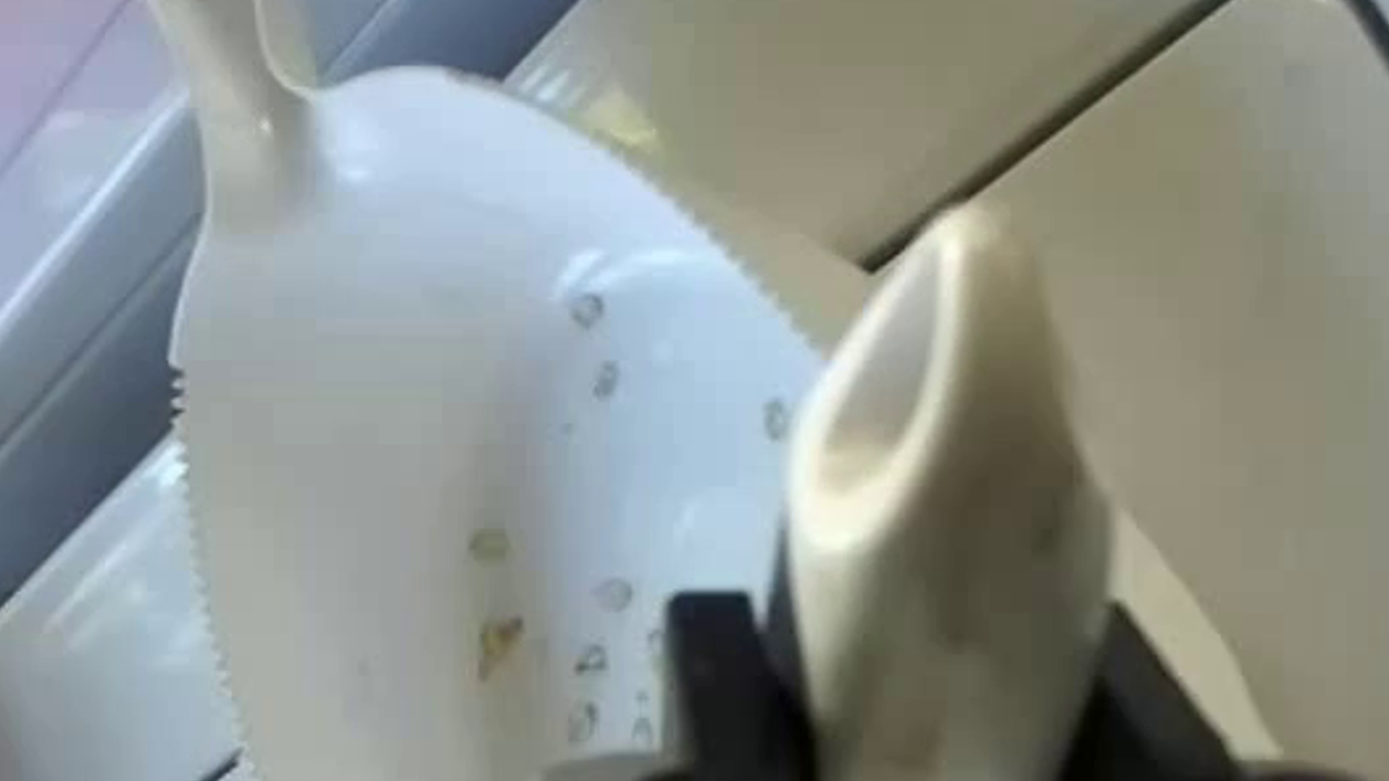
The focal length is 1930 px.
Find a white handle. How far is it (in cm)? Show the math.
Location: (940, 498)
Endpoints: (798, 635), (1098, 635)
Span in the image = 1098 - 798 = 300 px
Actual span ≈ 2.3 cm
Distance = focal length × actual span / span in the image = 1930 × 2.3 / 300 = 14.8 cm
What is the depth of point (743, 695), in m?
0.15
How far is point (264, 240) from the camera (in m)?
0.33
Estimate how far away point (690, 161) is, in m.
0.40
